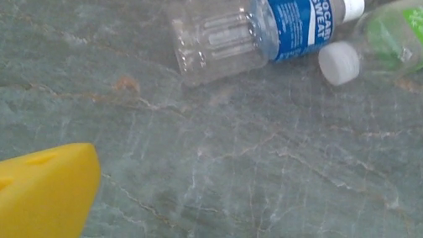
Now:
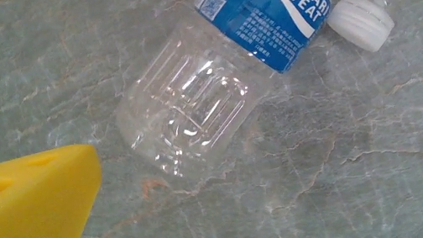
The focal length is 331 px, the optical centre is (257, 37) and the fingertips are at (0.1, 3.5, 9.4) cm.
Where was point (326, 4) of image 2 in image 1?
[329, 33]
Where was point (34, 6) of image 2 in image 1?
out of view
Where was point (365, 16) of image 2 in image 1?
[346, 54]
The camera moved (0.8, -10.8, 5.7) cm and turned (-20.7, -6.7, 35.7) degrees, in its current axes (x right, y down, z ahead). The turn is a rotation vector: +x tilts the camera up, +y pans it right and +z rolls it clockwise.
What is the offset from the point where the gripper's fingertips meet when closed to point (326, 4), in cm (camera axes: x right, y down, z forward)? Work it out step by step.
Same point in image 1: (329, 33)
Lens distortion: small
With the camera's turn undone = (329, 33) rotated by (20.7, 6.7, -35.7) degrees = (320, -148)
Parallax in y = -148 - 4 = -152 px
Pixels from centre = -148 - 37 = -185 px
Depth = (focal length * move down - pixels from centre * move ahead) / parallax = (331 * (-10.8) - (-185) * 5.7) / (-152) = (-3574.8 - (-1054.5)) / (-152) = -2520.3 / (-152) = 16.6 cm
Right of the camera = (x - centre x) * depth / focal length = (326 - 257) * 16.6 / 331 = 3.5 cm
Down from the camera = (y - centre y) * depth / focal length = (4 - 37) * 16.6 / 331 = -1.7 cm
From the fingertips = (right, down, depth) - fingertips = (3.5, -1.7, 16.6) - (0.1, 3.5, 9.4) = (3.4, -5.2, 7.2) cm
Between the fingers? no
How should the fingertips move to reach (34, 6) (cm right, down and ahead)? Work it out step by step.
Same point in image 1: out of view, so can't triangulate
Estimated depth ≈ 24.2 cm
Right of the camera ≈ -16.5 cm
Down from the camera ≈ -2.3 cm
From the fingertips = (right, down, depth) - fingertips = (-16.5, -2.3, 24.2) - (0.1, 3.5, 9.4) = (-16.6, -5.8, 14.8) cm
Between the fingers? no
